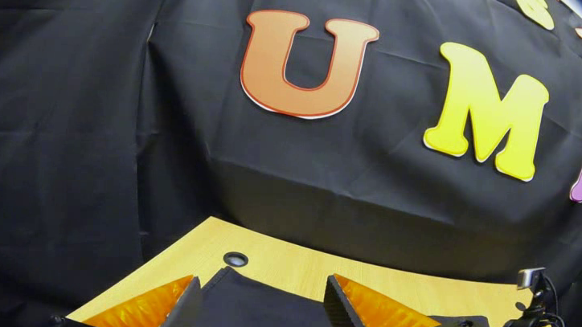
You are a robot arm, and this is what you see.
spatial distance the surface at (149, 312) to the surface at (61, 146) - 26.8 inches
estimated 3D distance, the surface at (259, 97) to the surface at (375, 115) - 10.6 inches
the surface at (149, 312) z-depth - 3.3 inches
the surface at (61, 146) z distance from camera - 18.8 inches
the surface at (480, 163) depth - 19.3 inches
